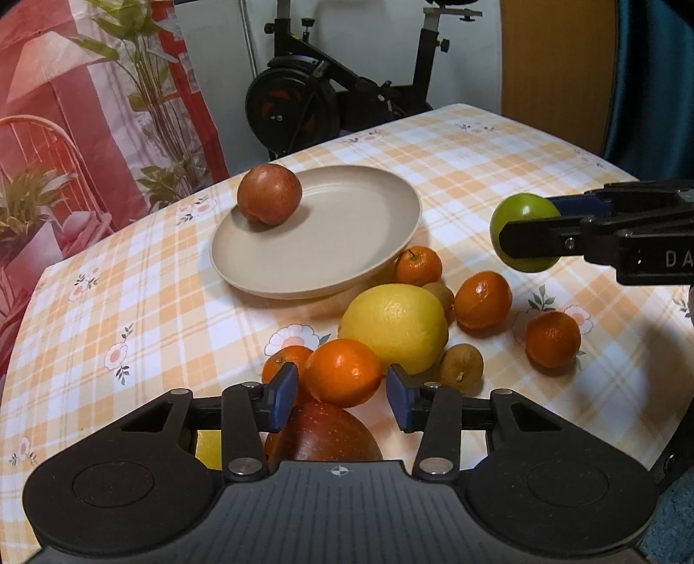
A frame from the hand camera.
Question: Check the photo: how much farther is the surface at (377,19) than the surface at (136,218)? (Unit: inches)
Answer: 12.8

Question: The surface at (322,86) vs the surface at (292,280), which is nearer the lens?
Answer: surface at (292,280)

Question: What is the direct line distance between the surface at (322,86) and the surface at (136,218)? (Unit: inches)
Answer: 34.5

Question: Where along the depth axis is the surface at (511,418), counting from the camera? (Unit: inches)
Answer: 3.0

